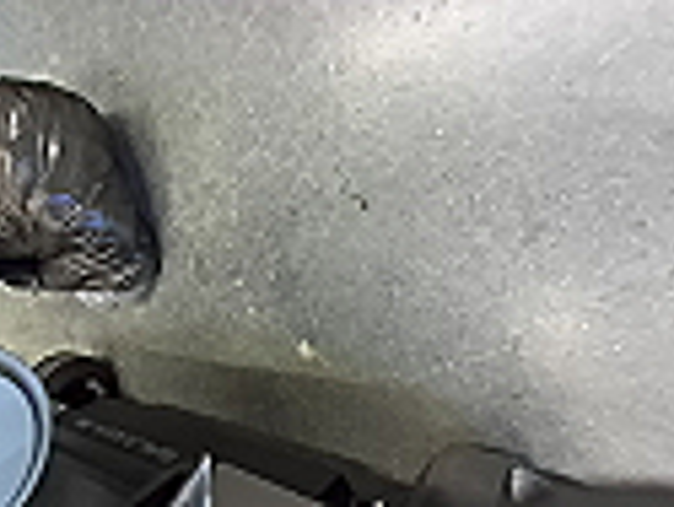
Is the black trash bag located at (x=35, y=169) more distant from the camera than 50 inches? -> No.
What's the distance between the floor located at (x=450, y=202) and the black trash bag located at (x=35, y=169)? -> About 17.6 inches.
Any idea how far the surface at (x=622, y=471) is from the surface at (x=256, y=29)? -> About 20.3 inches.
Find which of the surface at (x=423, y=24) and the surface at (x=256, y=29) lies farther from the camera. -> The surface at (x=256, y=29).
How far is the surface at (x=434, y=331) away from the surface at (x=563, y=94)? -> About 8.6 inches.
How far back from the lens is the floor located at (x=450, y=202)? -> About 16.9 inches.
How far does the surface at (x=434, y=331) lie from the point of view of this shot? -> About 17.7 inches.
